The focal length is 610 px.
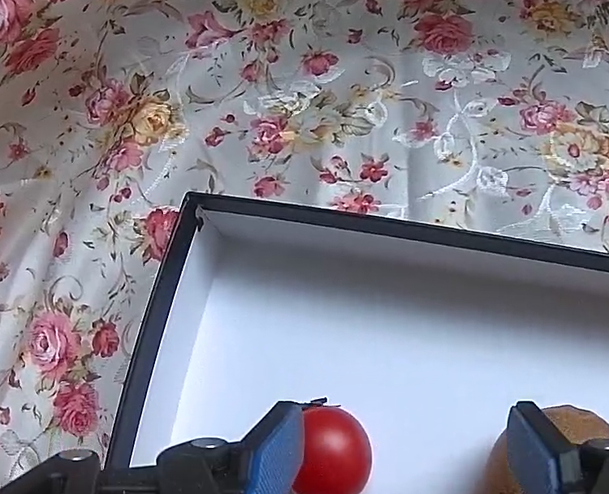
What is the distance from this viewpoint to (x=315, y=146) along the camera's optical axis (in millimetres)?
281

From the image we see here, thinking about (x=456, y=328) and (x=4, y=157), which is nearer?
(x=456, y=328)

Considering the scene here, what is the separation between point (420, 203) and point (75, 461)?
19.6cm

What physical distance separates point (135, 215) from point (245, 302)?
3.00 inches

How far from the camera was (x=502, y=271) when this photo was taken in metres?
0.22

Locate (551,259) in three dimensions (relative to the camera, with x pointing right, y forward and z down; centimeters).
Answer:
(8.6, 20.0, 0.4)

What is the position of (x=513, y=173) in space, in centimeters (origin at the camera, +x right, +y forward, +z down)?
(9.1, 25.5, -3.3)

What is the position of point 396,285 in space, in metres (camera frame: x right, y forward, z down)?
(0.037, 0.240, 0.015)

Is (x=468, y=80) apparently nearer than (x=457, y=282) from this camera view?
No

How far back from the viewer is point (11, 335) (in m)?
0.28

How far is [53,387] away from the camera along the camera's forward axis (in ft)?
0.86

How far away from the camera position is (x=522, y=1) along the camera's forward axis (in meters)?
0.28

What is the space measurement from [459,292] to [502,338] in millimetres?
25

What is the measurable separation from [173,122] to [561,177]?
0.616 feet

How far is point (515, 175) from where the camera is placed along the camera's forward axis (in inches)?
10.01

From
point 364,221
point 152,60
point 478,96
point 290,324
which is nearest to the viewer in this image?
point 364,221

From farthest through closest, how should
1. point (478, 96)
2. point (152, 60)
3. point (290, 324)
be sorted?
point (152, 60)
point (478, 96)
point (290, 324)

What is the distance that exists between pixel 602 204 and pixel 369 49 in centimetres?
14.3

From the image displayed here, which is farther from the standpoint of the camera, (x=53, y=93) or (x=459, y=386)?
(x=53, y=93)

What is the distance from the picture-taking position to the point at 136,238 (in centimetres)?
28.2

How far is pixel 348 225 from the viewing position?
0.22 meters

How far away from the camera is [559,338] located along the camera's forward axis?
217mm

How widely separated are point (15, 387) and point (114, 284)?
7.0cm
